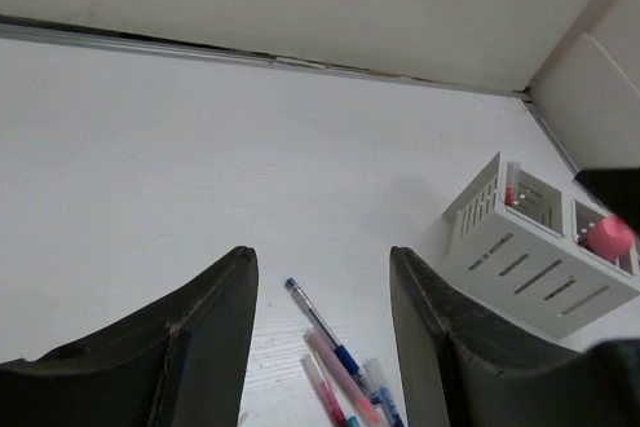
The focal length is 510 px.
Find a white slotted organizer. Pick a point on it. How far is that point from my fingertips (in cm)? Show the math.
Where the fingertips would meet: at (322, 255), depth: about 14.9 cm
White slotted organizer: at (517, 256), depth: about 54.5 cm
Ahead = object depth - fingertip depth = 54.5 - 14.9 = 39.6 cm
Right of the fingertips: about 19.5 cm
Down from the fingertips: about 4.5 cm
Distance = sqrt(ahead^2 + right^2 + down^2) = sqrt(39.6^2 + 19.5^2 + 4.5^2) = 44.4 cm
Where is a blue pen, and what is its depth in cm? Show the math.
Location: (294, 289)
Edges: (287, 280), (378, 402)
Size in pixels = sqrt((378 - 287)^2 + (402 - 280)^2) = 152 px
True size: about 14.6 cm
Depth = focal length * true size / size in pixels = 510 * 14.6 / 152 = 49.0 cm
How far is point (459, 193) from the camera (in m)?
0.717
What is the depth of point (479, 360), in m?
0.065
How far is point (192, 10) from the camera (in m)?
0.659
